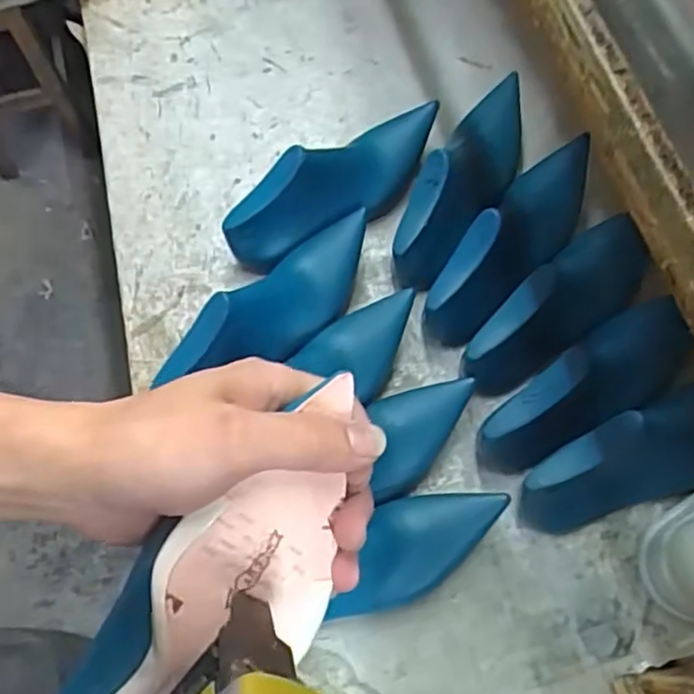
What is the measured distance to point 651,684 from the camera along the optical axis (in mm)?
505

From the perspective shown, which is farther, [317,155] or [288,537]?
[317,155]

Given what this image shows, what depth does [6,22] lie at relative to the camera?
1191 millimetres

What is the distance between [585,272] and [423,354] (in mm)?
166

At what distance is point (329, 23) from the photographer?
826mm

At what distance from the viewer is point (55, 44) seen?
1352 mm

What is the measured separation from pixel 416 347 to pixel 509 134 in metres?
0.263

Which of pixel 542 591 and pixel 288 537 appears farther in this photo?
pixel 542 591

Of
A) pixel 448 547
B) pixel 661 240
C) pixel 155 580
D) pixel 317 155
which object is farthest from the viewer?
pixel 317 155

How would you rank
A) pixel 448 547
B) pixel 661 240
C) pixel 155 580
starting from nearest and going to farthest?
pixel 155 580 → pixel 661 240 → pixel 448 547

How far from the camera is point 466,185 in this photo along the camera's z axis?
640mm

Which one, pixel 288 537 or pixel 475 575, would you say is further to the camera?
pixel 475 575

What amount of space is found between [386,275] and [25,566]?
93.6cm

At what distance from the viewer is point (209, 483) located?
0.254m

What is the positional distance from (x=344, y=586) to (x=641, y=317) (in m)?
0.418

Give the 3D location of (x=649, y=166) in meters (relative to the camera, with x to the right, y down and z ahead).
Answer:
(0.153, -0.091, 0.337)

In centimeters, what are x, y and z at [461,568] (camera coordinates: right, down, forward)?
(9.7, 18.8, 56.7)

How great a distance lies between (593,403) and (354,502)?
1.049 ft

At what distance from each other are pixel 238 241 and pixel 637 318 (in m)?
0.370

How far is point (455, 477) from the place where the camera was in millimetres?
597

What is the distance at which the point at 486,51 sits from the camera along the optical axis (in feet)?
2.562

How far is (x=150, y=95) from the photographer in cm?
77.0

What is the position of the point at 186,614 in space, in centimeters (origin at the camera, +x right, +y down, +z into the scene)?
(-6.4, 10.8, 26.7)
